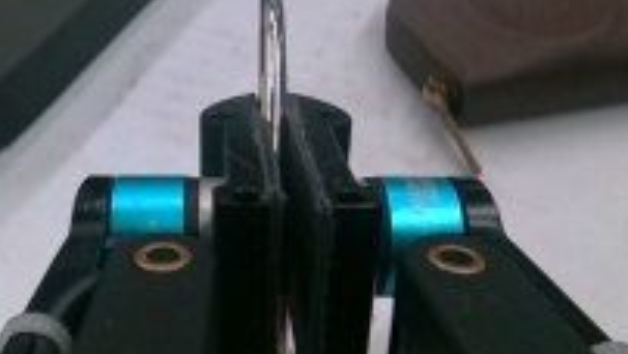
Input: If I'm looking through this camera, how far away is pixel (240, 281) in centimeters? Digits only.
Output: 9
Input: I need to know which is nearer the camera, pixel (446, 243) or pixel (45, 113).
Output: pixel (446, 243)
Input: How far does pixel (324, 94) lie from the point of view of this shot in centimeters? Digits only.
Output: 27
